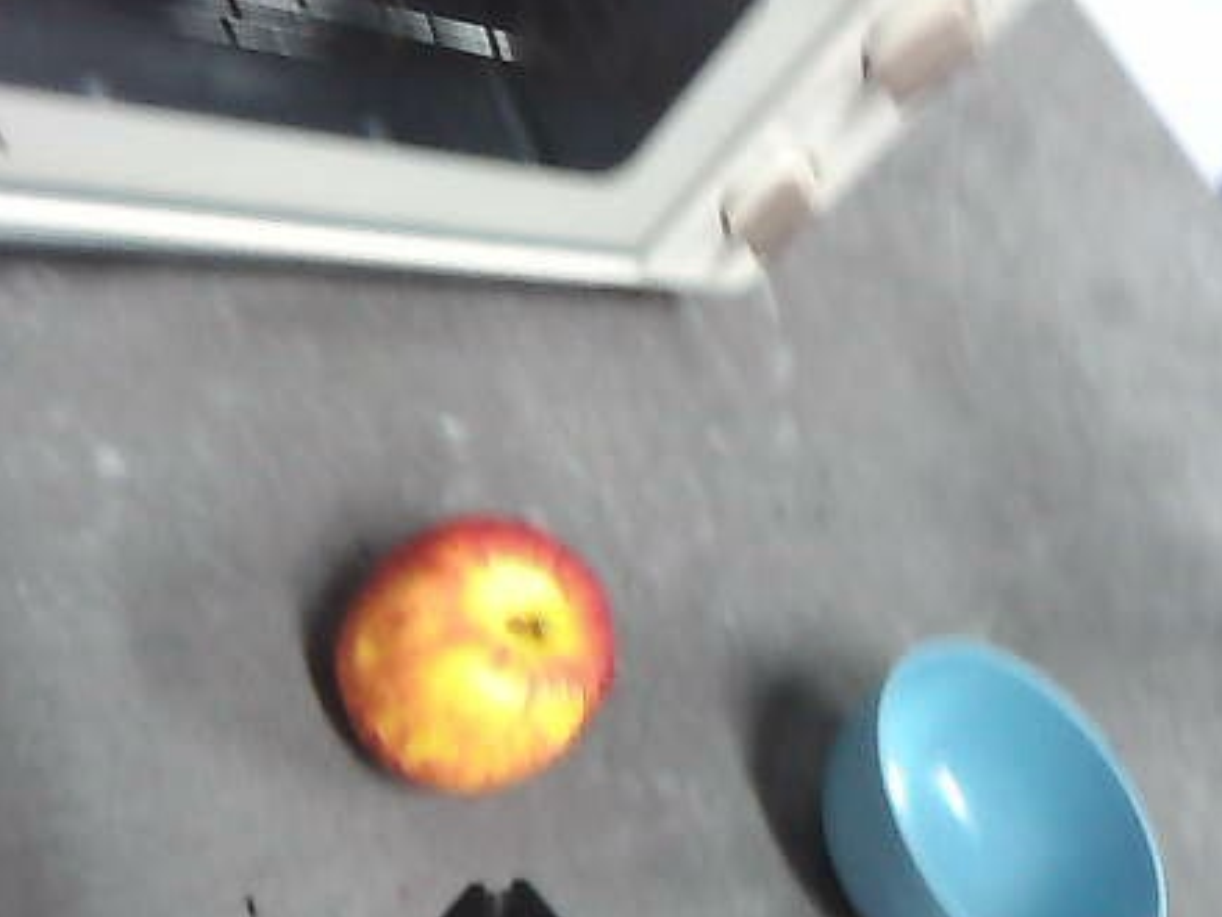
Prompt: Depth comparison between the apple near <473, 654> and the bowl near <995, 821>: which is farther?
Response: the bowl

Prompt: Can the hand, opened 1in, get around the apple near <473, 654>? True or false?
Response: false

